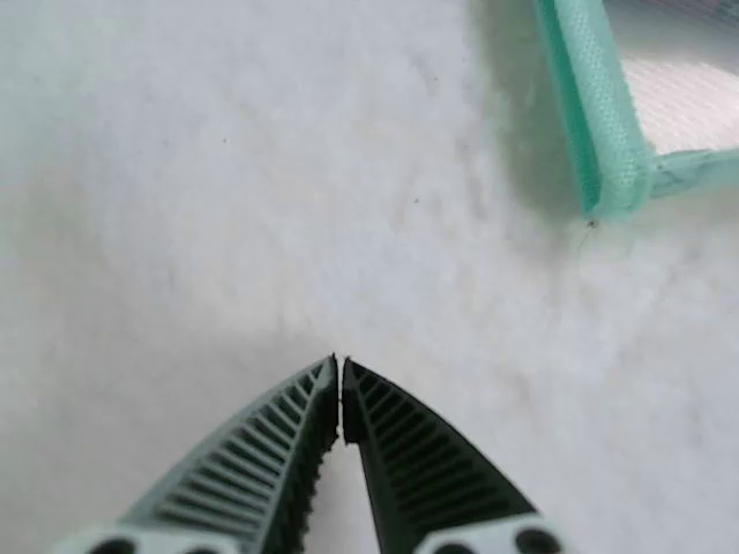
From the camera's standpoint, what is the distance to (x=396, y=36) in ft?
0.64

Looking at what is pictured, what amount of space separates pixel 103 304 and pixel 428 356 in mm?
116

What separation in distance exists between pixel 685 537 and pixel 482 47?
17.1 cm

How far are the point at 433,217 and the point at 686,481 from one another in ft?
0.36

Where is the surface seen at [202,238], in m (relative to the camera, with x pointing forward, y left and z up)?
(0.187, 0.060, 0.014)

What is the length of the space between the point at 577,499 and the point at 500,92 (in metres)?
0.14

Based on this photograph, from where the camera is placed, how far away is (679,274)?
0.546 feet

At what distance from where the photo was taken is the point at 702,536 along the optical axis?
149 millimetres

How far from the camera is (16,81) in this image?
0.690ft

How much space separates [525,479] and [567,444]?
1.6 cm

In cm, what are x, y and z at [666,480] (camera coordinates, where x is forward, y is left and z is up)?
(15.4, -8.7, -6.0)

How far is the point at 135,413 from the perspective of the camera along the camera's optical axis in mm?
177

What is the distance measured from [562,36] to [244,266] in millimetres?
137

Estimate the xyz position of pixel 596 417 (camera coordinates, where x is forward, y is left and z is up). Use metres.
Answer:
(0.160, -0.069, -0.043)

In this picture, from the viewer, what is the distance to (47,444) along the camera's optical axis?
0.583ft

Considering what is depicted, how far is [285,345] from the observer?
0.18 metres

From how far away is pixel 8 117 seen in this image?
207 millimetres

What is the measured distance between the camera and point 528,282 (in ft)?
0.56
